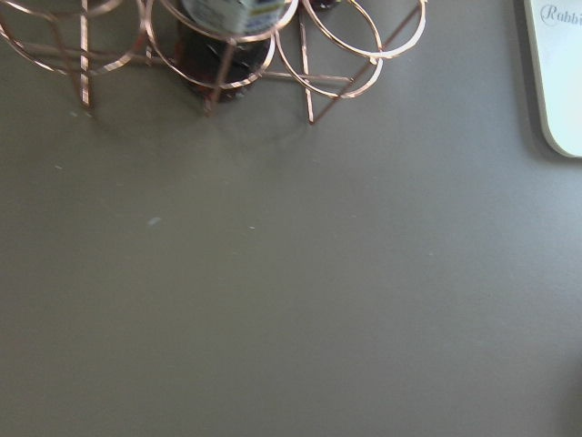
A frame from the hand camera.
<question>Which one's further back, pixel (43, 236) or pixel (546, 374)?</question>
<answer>pixel (546, 374)</answer>
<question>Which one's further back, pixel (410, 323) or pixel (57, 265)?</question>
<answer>pixel (410, 323)</answer>
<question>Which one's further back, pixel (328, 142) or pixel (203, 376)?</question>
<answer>pixel (328, 142)</answer>
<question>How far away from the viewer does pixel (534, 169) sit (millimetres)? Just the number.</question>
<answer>446</answer>
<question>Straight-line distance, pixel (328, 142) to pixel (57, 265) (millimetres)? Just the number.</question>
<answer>234</answer>
